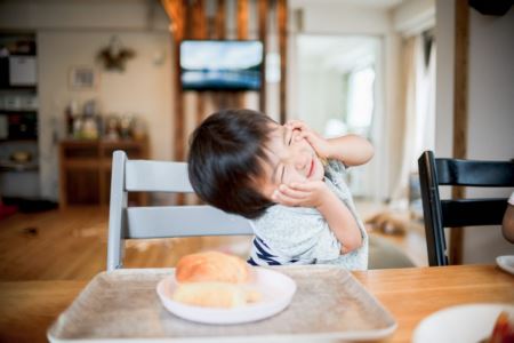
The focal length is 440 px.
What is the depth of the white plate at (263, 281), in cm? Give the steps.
Endpoints: (159, 300), (296, 291)
True size ≈ 16.6 cm
Size in the image = √((296 − 159)² + (300 − 291)²) = 137 px
Distance = focal length × true size / size in the image = 440 × 16.6 / 137 = 53.3 cm
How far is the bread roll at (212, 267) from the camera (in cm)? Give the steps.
Endpoints: (176, 266), (249, 267)
True size ≈ 10.1 cm
Size in the image = √((249 − 176)² + (267 − 266)²) = 73 px
Distance = focal length × true size / size in the image = 440 × 10.1 / 73 = 60.9 cm
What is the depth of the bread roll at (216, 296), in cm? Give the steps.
Endpoints: (172, 294), (259, 295)
True size ≈ 11.0 cm
Size in the image = √((259 − 172)² + (295 − 294)²) = 87 px
Distance = focal length × true size / size in the image = 440 × 11.0 / 87 = 55.6 cm
